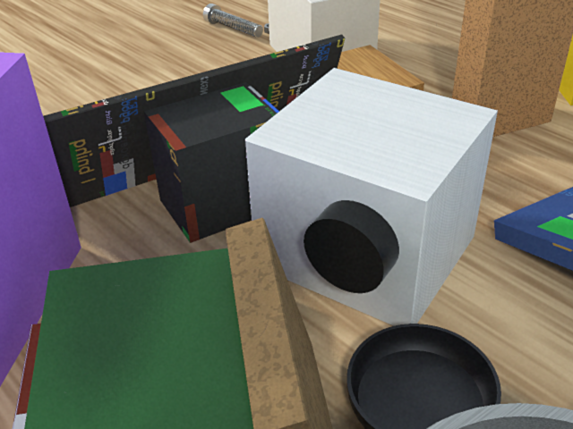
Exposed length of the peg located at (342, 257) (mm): 14 mm
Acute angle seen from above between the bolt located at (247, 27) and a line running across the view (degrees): 43°
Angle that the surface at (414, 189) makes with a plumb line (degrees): 90°
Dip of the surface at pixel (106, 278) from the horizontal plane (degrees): 0°
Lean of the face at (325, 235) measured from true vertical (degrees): 0°
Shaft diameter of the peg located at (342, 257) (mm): 37 mm
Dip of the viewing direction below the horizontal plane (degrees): 39°
